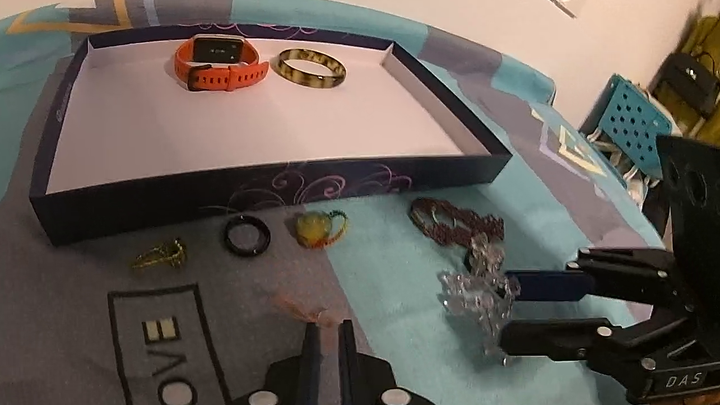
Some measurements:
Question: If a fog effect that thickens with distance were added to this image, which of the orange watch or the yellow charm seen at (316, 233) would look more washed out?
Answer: the orange watch

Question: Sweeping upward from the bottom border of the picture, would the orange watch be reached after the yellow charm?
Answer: yes

